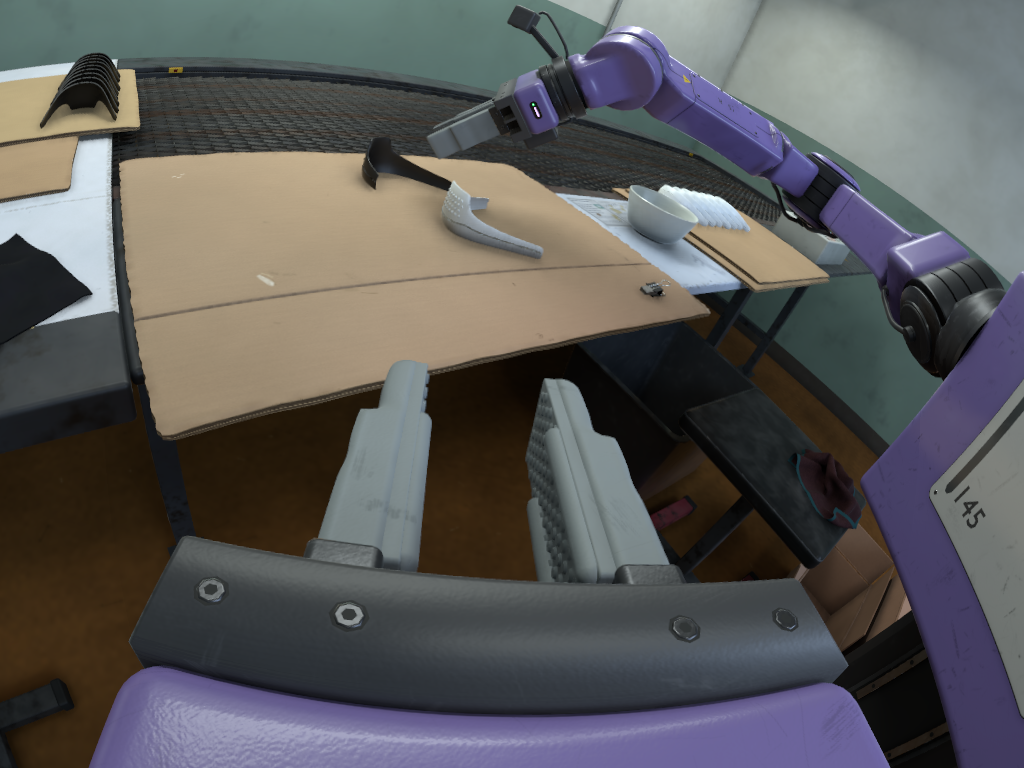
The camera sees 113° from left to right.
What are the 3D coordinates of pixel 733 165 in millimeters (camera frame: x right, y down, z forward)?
(1185, -1169, 2447)

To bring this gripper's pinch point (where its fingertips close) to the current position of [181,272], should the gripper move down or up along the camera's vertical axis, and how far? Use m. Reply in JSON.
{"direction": "up", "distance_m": 0.083}

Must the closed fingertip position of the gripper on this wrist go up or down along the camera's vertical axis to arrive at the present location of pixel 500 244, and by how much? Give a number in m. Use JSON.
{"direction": "up", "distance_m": 0.138}

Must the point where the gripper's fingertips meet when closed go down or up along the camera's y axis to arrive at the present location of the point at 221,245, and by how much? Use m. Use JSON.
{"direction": "up", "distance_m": 0.110}

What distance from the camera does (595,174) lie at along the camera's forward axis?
100.5 centimetres

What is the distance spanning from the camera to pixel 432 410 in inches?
54.50

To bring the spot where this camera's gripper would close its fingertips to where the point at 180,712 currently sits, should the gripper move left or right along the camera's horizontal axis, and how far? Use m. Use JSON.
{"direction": "left", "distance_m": 0.024}

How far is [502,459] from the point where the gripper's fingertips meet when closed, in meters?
1.196

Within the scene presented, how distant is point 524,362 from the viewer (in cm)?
170.4

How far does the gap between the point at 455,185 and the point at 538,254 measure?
0.102 metres

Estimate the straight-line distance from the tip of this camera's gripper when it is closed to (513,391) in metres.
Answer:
1.414

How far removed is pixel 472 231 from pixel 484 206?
10.3cm

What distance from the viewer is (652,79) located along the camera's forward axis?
426 millimetres

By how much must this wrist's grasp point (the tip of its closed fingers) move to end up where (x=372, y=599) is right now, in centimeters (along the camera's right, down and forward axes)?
(-0.7, 1.8, -9.4)

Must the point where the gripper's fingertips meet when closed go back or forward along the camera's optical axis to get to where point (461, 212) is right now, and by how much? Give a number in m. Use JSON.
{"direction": "forward", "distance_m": 0.302}

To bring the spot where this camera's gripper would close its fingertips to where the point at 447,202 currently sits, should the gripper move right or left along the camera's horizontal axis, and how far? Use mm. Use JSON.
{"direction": "left", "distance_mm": 51}

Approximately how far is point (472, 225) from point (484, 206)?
10.3 cm

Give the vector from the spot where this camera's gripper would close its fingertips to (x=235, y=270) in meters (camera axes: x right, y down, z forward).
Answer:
(-0.180, -0.086, 0.165)

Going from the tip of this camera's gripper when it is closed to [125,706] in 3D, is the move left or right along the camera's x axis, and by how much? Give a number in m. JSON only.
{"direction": "left", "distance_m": 0.030}

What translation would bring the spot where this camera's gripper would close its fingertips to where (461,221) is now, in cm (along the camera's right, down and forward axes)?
(-3.7, -15.7, 30.6)
